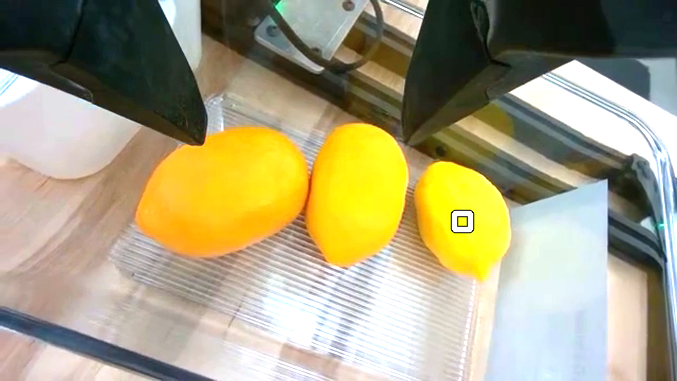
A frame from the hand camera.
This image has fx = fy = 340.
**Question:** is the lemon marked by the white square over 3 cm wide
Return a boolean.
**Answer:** true

